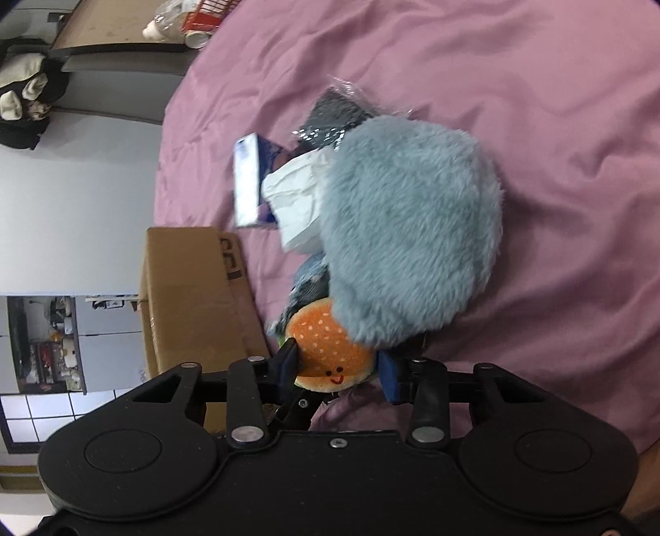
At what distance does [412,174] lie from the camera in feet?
0.313

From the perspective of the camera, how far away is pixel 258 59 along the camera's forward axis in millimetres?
271

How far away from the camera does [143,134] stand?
1.273 m

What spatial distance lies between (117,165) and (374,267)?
1.640 metres

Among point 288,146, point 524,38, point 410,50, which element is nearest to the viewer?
point 524,38

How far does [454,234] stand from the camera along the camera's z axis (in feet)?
0.303

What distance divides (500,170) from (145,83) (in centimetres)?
151.4

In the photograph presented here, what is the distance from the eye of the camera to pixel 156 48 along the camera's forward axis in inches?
19.83

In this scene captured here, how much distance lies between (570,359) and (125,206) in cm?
165.3

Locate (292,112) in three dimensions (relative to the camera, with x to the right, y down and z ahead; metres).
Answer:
(-0.038, -0.129, 0.223)

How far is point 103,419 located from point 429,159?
120 mm

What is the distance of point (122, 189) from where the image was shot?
121.3 cm

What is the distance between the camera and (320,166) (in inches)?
5.11

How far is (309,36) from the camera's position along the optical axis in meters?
0.180

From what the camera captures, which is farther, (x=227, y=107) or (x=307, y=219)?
(x=227, y=107)

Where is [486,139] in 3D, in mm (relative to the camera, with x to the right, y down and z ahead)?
(72, -64, 127)

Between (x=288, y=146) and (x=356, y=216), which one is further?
(x=288, y=146)

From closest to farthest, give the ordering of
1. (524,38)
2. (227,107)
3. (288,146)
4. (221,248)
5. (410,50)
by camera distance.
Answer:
(524,38)
(410,50)
(288,146)
(221,248)
(227,107)

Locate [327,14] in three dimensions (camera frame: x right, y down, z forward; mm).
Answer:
(-9, -199, 175)

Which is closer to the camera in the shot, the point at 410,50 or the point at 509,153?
the point at 509,153

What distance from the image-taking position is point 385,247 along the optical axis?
4.08 inches

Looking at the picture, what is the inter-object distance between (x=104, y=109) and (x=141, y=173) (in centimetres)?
43.0

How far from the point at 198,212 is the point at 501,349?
0.396 metres
